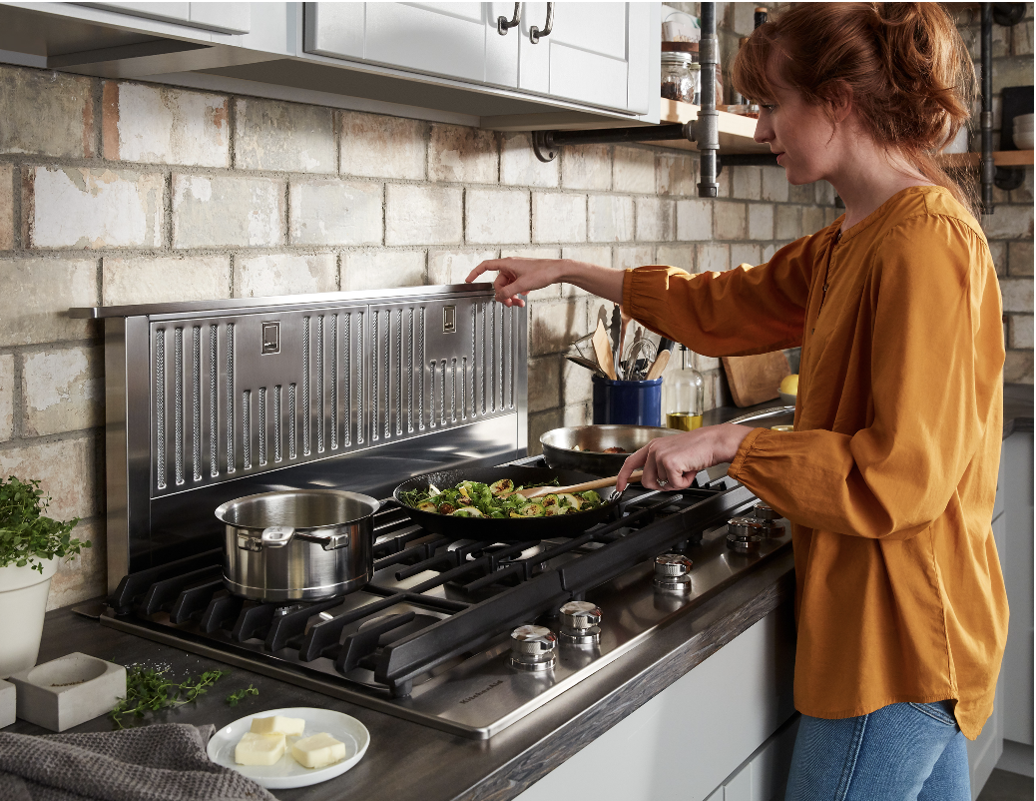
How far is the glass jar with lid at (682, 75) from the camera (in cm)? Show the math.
Edge pixels: (681, 51), (681, 101)
Real span ≈ 10.7 cm
Apparent span = 101 − 51 = 50 px
Focal length ≈ 1000 px
Depth = focal length × real span / apparent span = 1000 × 10.7 / 50 = 214.0 cm
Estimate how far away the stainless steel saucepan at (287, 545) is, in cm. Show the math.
Edge pixels: (223, 542), (373, 542)
Real span ≈ 17.3 cm
Apparent span = 373 − 223 = 150 px
Depth = focal length × real span / apparent span = 1000 × 17.3 / 150 = 115.3 cm
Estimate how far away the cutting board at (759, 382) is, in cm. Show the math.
Edge pixels: (728, 383), (790, 368)
Real span ≈ 19.0 cm
Apparent span = √((790 − 728)² + (383 − 368)²) = 64 px
Depth = focal length × real span / apparent span = 1000 × 19.0 / 64 = 296.9 cm
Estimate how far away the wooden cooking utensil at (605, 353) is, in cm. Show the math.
Edge pixels: (599, 319), (613, 380)
Real span ≈ 14.2 cm
Apparent span = √((613 − 599)² + (380 − 319)²) = 63 px
Depth = focal length × real span / apparent span = 1000 × 14.2 / 63 = 225.4 cm
